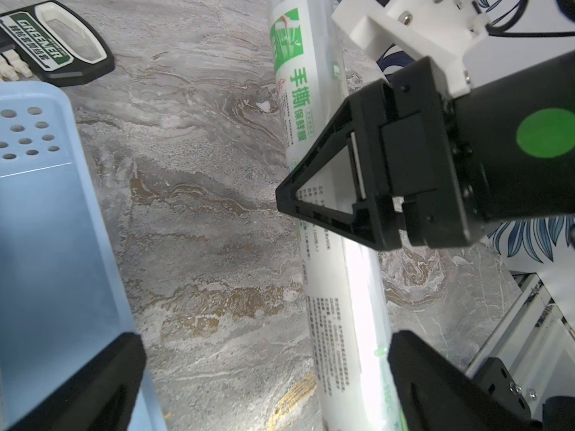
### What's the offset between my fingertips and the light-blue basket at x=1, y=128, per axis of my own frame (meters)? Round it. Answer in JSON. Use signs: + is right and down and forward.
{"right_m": -0.19, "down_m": -0.04, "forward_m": 0.13}

